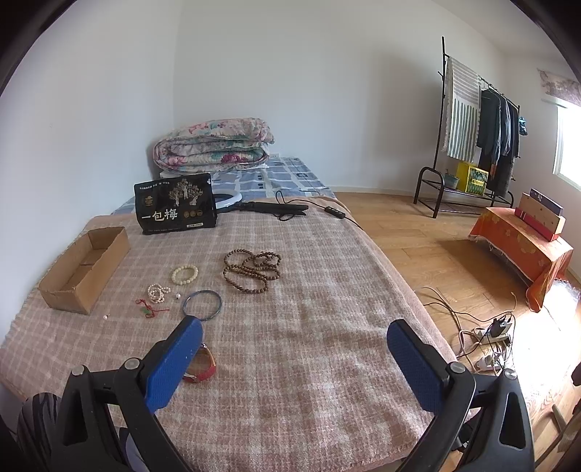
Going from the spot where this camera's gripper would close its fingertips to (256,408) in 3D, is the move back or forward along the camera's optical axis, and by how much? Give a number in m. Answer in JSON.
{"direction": "forward", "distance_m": 0.083}

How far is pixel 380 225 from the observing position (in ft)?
4.644

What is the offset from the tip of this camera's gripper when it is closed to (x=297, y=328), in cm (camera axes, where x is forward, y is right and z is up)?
(18.9, 0.7, -7.7)

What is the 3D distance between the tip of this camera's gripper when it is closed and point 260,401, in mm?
172

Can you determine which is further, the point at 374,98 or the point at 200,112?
the point at 374,98

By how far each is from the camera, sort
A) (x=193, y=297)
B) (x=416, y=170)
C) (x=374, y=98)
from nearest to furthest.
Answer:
(x=193, y=297)
(x=374, y=98)
(x=416, y=170)

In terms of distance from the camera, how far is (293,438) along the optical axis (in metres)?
0.180

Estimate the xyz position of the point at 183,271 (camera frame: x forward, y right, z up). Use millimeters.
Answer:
(422, -224, -39)

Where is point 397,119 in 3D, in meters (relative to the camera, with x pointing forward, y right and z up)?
(1.622, 0.961, 1.213)

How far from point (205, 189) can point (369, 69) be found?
72.93 inches

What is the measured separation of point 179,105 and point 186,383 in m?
1.886

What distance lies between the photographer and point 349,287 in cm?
40.1

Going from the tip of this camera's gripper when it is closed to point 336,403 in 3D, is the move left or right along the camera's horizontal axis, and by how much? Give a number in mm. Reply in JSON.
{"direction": "right", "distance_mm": 51}

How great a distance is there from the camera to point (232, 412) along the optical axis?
0.672ft

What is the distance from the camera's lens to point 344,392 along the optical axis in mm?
233

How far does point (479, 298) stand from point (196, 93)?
89.75 inches

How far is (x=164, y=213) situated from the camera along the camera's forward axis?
539mm

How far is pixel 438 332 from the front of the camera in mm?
315

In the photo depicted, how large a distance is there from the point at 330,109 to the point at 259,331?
1816 mm

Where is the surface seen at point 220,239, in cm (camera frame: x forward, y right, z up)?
(53.4, -17.7, 3.3)

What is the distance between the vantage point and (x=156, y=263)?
437 millimetres

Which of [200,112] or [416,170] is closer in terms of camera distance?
[200,112]

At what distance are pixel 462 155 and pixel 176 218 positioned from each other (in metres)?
2.184

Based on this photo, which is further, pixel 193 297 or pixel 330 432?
pixel 193 297

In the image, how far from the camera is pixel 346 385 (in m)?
0.241

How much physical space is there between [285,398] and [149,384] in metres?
0.216

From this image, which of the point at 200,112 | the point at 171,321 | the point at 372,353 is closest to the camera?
the point at 372,353
